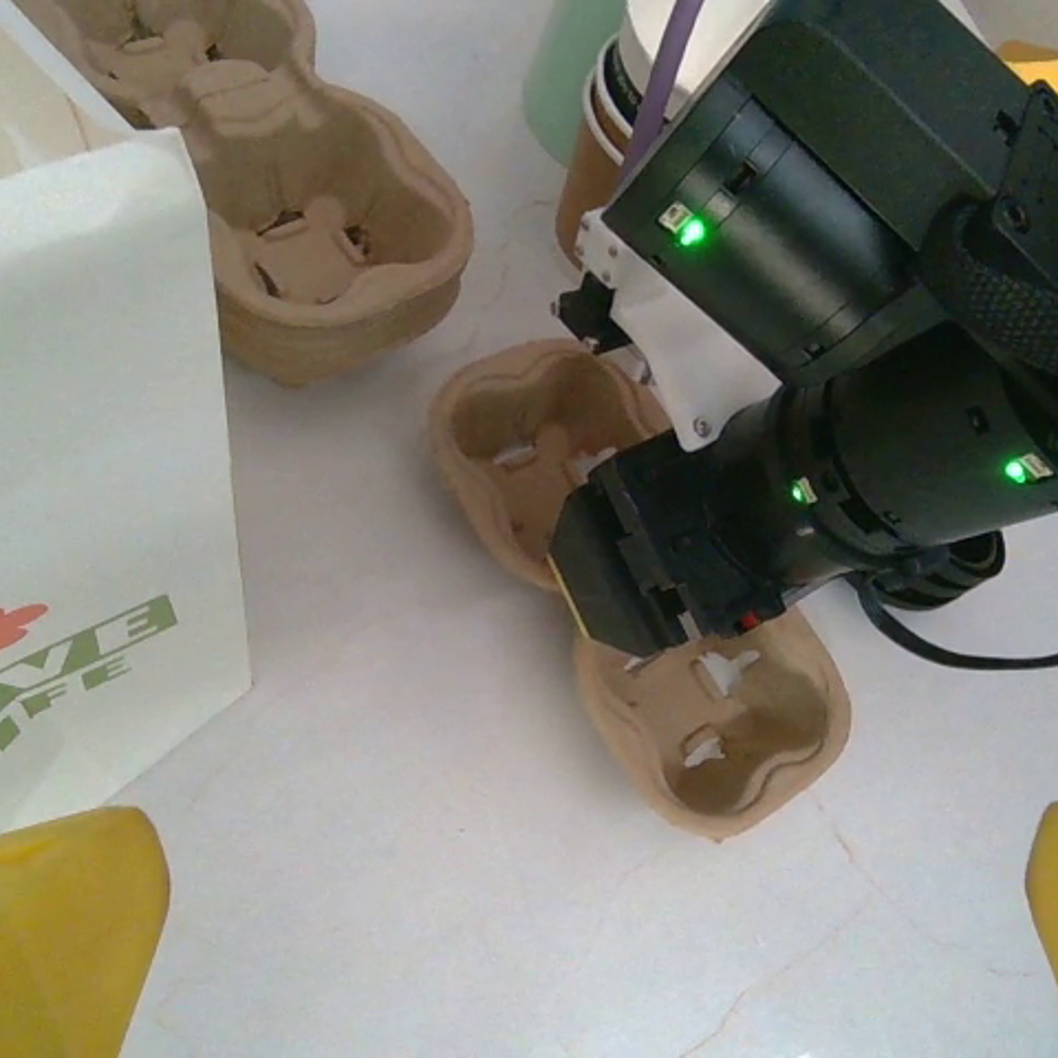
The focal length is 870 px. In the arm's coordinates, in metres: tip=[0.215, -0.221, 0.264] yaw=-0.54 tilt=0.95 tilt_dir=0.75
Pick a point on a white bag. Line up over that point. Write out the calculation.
White bag: pixel (29, 439)
Where the gripper would land: (346, 918)
Gap right in the picture ≈ -0.071 m
Gap up in the picture ≈ 0.052 m
Picture right, in the arm's axes = (cos(yaw), sin(yaw)) = (cos(-0.54), sin(-0.54)) = (0.858, -0.514)
Picture up, in the arm's axes = (-sin(yaw), cos(yaw)) = (0.514, 0.858)
Move = gap right · picture right + gap up · picture up = -0.071 · (0.858, -0.514) + 0.052 · (0.514, 0.858) = (-0.034, 0.081) m
Goal = tip + move = (0.215, -0.221) + (-0.034, 0.081) = (0.181, -0.140) m
Length of the move = √((-0.034)² + 0.081²) = 0.088 m
Lined up to begin with (within 0.02 m)? 0.088 ≥ 0.02, so no
